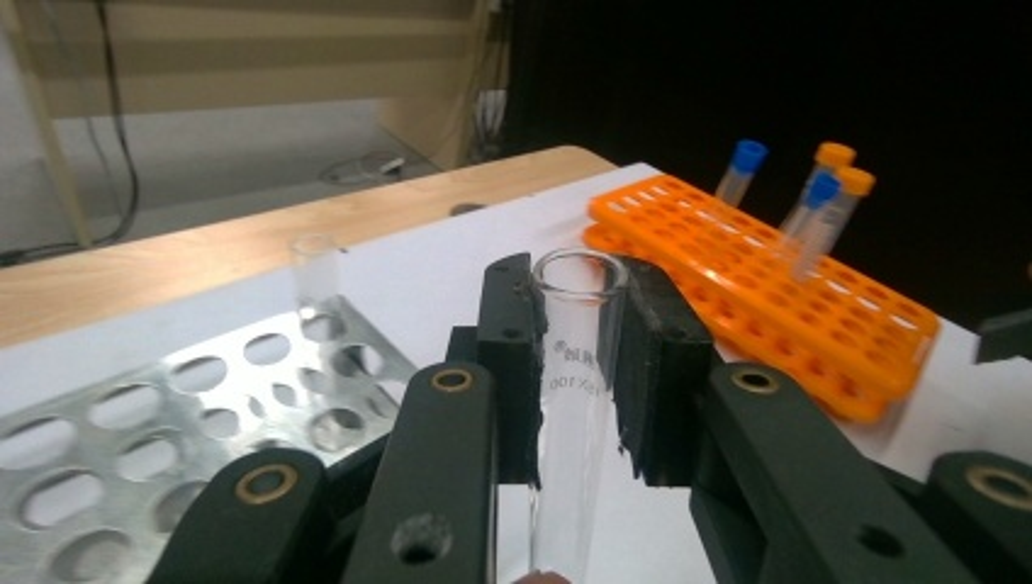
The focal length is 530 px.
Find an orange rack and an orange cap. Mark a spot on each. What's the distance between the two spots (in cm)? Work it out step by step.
Orange rack: pixel (828, 327), depth ≈ 33.4 cm
Orange cap: pixel (857, 178), depth ≈ 32.8 cm
Offset across the image ≈ 9.5 cm
Depth offset = 33.4 - 32.8 = 0.6 cm
Distance = √(offset across the image² + depth offset²) = √(9.5² + 0.6²) = 9.5 cm
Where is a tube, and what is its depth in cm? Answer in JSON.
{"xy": [578, 273], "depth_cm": 10.5}
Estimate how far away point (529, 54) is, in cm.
139.0
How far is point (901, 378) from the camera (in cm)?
30.9
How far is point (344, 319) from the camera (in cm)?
22.0
